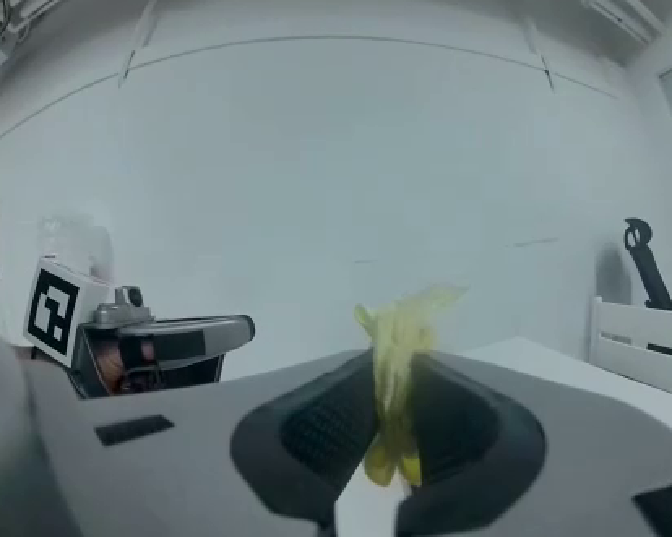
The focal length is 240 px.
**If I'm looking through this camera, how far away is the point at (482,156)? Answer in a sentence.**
The range from the camera to the point at (482,156) is 35.8 in.

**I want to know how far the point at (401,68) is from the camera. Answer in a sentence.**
The range from the camera to the point at (401,68) is 35.7 in.

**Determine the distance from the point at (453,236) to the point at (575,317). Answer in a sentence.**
The point at (453,236) and the point at (575,317) are 34.3 in apart.

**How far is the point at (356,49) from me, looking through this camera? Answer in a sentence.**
From the viewpoint of this photo, the point at (356,49) is 35.9 in away.

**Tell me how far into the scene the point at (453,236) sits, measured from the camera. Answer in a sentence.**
The depth at the point at (453,236) is 36.8 in.

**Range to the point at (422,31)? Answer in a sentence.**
The distance from the camera to the point at (422,31) is 34.9 in.

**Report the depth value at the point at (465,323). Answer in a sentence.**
The distance from the camera to the point at (465,323) is 37.3 in.

